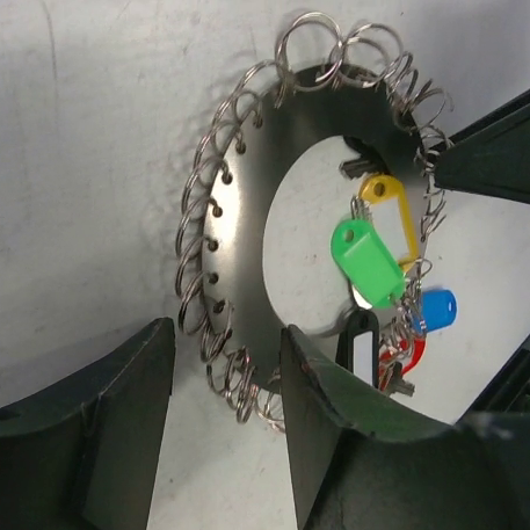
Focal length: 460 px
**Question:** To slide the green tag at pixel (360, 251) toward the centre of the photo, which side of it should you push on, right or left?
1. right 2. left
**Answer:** 1

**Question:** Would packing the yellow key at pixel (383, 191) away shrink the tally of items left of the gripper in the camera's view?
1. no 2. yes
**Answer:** 1

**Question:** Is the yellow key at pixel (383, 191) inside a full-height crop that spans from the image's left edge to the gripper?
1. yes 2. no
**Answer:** 2

